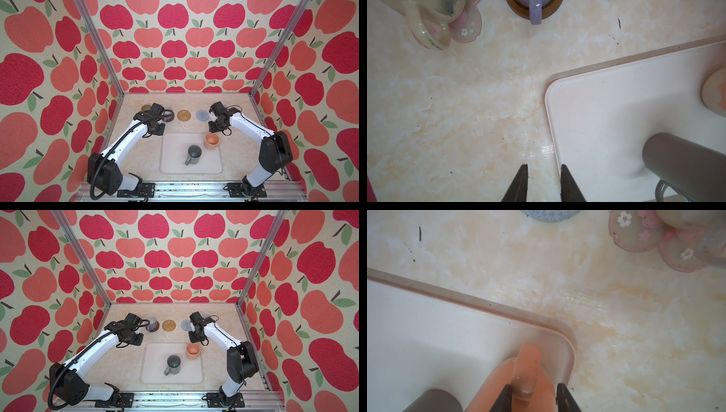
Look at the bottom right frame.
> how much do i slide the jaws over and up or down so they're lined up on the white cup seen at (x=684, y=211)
Right 12 centimeters and up 11 centimeters
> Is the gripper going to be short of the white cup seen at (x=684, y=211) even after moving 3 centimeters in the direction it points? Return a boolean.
True
